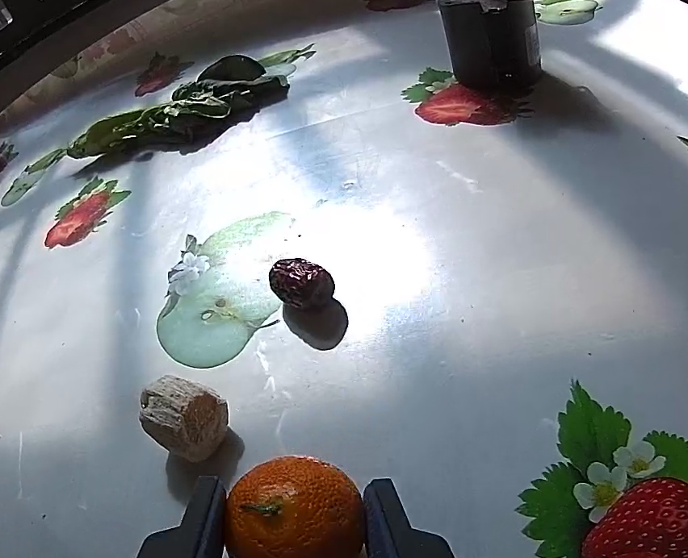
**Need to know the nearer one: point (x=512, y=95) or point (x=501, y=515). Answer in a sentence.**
Point (x=501, y=515) is in front.

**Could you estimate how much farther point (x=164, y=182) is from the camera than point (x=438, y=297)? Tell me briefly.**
Approximately 12.6 cm.

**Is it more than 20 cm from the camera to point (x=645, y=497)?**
No

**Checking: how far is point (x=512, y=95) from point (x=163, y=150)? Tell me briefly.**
roughly 24.2 cm

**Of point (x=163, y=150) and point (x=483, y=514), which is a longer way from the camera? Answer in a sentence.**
That's point (x=163, y=150).

